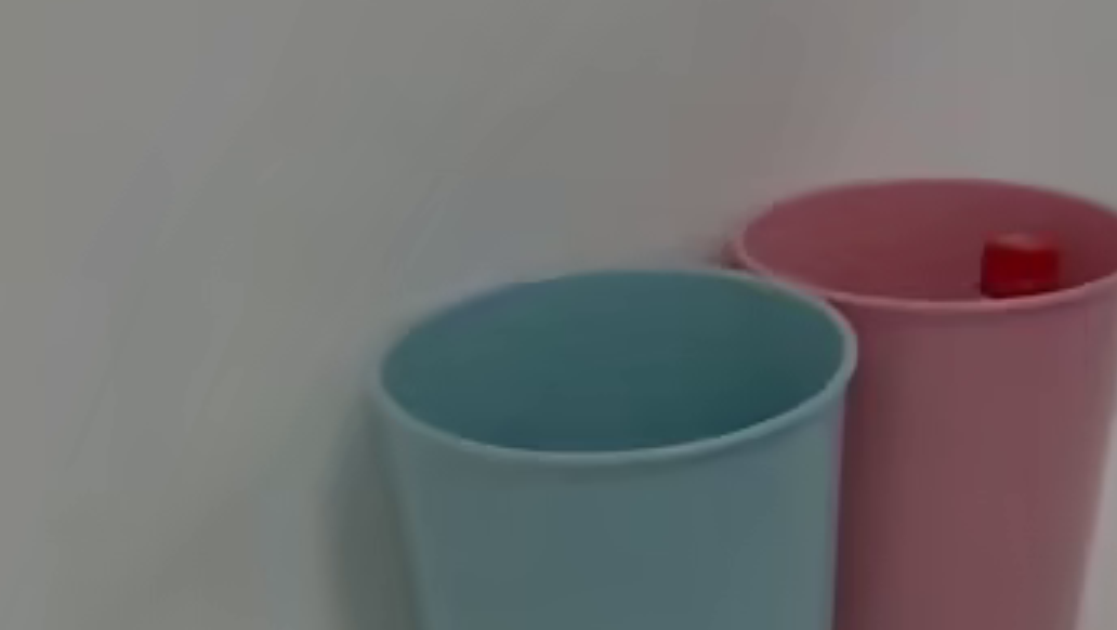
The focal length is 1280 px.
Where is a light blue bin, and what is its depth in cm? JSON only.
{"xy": [625, 550], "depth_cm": 38.9}
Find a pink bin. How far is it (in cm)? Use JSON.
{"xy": [972, 459], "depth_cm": 48.6}
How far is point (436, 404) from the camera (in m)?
0.475
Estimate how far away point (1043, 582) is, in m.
0.530
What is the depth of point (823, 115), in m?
0.580
